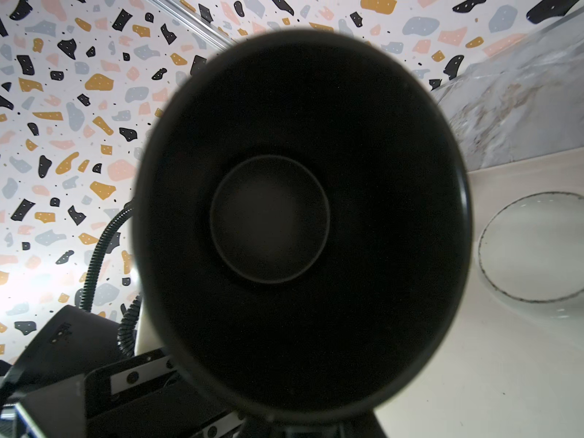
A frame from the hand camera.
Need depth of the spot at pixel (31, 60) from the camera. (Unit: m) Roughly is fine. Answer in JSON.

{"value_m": 0.63}

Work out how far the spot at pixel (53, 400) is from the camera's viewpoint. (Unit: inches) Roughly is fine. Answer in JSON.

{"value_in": 4}

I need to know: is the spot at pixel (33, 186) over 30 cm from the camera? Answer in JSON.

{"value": true}

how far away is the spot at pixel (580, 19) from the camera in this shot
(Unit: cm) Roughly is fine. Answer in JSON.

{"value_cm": 25}

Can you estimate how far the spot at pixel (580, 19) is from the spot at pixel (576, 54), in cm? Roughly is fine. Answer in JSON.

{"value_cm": 5}

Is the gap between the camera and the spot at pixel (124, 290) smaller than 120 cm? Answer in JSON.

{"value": true}

